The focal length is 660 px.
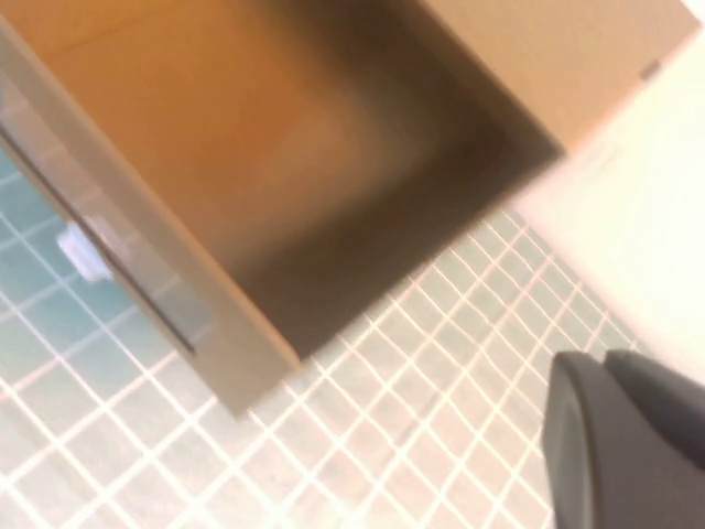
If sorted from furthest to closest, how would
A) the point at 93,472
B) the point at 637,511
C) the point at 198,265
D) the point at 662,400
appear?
the point at 93,472 > the point at 198,265 > the point at 662,400 > the point at 637,511

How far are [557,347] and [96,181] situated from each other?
55.8 centimetres

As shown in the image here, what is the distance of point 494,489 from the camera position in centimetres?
59.6

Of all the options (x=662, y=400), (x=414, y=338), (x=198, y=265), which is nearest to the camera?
(x=662, y=400)

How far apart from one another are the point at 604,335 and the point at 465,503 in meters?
0.314

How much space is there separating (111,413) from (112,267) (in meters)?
0.149

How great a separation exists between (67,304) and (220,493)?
18.1 cm

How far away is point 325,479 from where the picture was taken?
525mm

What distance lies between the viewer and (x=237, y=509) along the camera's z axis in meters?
0.482

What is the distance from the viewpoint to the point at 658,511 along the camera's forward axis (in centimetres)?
6.9

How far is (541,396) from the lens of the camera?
2.245ft

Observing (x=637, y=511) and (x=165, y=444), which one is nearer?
(x=637, y=511)

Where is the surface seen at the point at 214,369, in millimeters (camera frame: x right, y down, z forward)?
(-71, 54, 368)

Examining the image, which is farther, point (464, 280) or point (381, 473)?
point (464, 280)

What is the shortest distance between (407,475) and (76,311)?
0.296 m

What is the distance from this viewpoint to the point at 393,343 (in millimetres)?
629

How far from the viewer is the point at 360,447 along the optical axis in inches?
21.85

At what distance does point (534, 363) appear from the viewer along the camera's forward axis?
704 mm

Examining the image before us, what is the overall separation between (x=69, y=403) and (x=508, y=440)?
0.390 m

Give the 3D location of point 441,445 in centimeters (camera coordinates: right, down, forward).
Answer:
(8.7, 15.5, 59.4)

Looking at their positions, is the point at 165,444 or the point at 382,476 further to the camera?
the point at 382,476

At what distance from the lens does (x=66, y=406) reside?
1.526 feet

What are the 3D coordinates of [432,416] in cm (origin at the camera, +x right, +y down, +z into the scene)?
(8.1, 13.1, 60.6)
